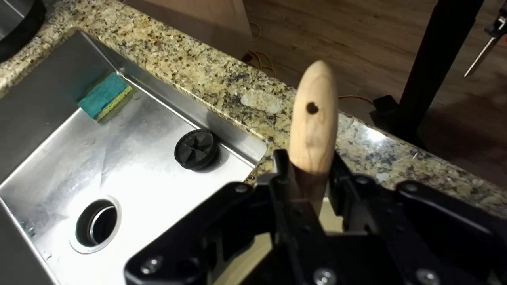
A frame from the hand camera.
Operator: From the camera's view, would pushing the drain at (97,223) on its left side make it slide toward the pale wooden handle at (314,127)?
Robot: yes
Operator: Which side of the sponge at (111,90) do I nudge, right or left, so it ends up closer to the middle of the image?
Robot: left
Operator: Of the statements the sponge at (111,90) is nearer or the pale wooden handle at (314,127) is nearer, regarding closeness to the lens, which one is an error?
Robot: the sponge is nearer
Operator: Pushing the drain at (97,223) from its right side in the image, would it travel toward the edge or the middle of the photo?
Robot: the edge
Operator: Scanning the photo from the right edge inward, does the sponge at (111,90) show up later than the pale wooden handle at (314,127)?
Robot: yes
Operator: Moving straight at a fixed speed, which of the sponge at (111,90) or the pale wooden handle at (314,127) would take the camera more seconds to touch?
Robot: the sponge
